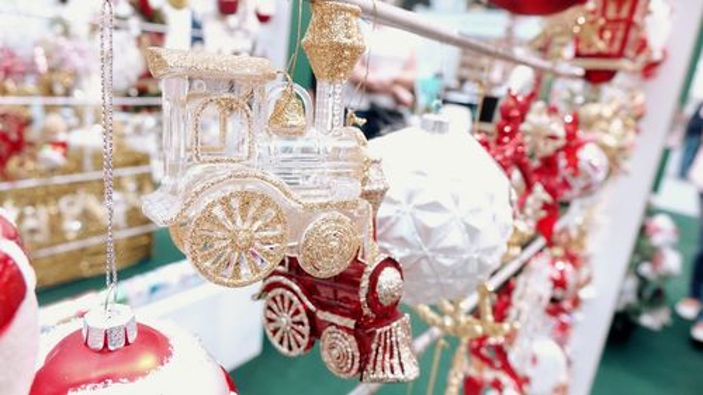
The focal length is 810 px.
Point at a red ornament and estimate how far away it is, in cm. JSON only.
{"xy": [343, 319], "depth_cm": 36.8}
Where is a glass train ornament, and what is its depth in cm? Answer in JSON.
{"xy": [253, 172], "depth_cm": 30.9}
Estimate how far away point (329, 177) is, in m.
0.343
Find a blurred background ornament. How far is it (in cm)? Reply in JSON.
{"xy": [442, 210], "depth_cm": 40.2}
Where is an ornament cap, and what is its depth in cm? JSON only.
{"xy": [108, 328], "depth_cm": 28.4}
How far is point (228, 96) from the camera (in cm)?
31.1
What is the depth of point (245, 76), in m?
0.310
